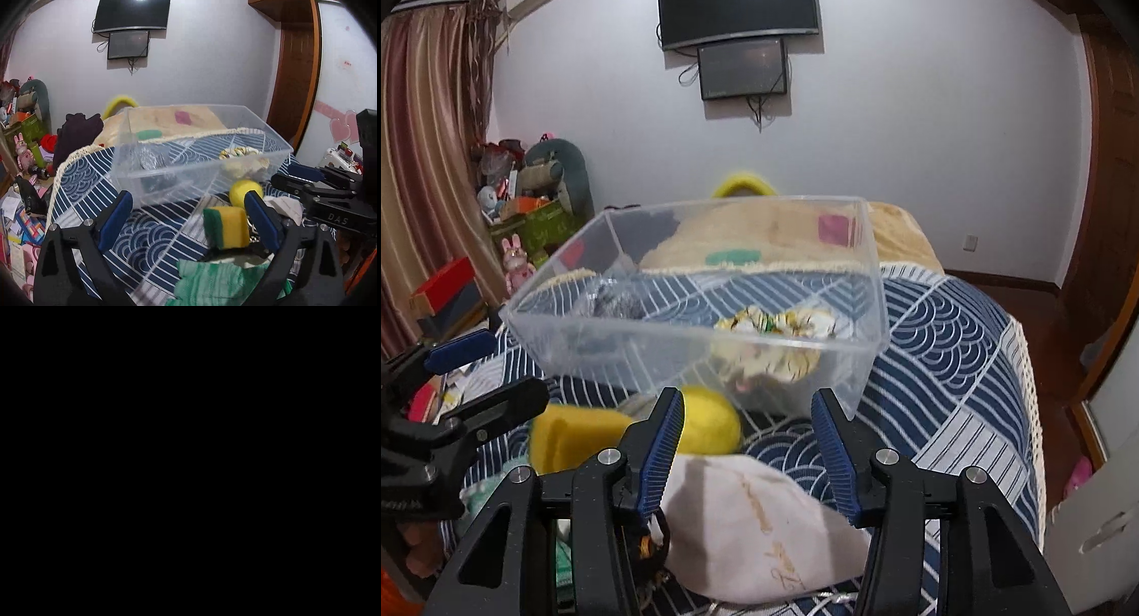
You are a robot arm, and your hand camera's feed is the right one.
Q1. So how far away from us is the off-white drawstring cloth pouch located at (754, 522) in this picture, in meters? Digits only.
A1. 0.109

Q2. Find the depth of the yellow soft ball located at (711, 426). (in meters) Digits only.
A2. 0.145

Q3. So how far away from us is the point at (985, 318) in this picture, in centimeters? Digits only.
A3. 20.8

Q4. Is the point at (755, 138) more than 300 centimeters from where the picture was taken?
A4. no

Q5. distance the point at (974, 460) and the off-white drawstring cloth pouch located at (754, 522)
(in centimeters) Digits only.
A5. 12.7

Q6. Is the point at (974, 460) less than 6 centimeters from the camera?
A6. no

